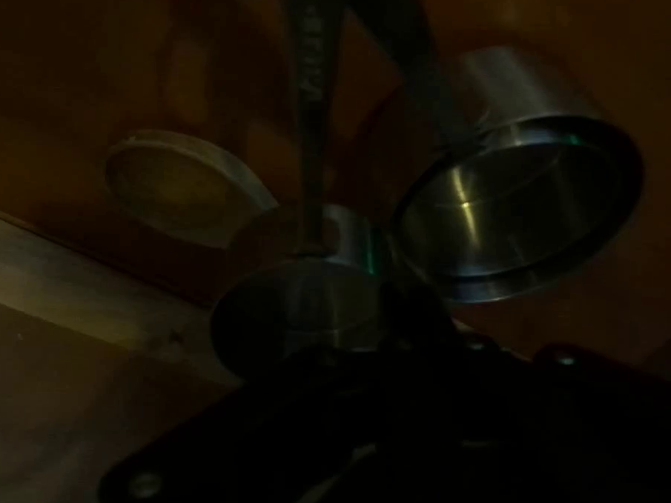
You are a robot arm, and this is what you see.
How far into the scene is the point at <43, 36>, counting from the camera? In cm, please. 18.8 cm or so.
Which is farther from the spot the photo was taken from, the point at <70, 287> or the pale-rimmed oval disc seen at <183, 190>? I'd go with the point at <70, 287>.
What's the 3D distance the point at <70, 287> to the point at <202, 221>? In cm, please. approx 8.2 cm
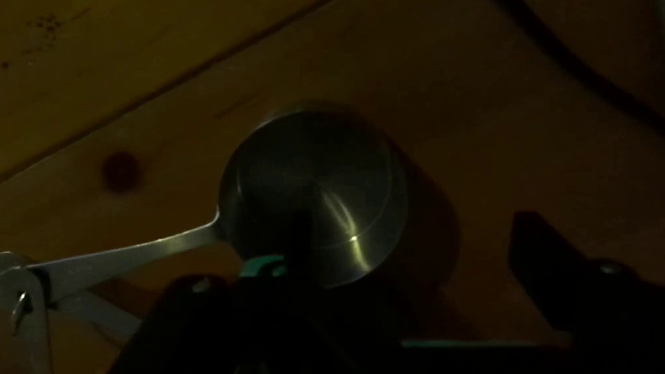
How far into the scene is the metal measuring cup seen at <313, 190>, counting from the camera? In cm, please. 17.7 cm or so.
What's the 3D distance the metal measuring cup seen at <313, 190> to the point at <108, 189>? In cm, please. approx 9.5 cm
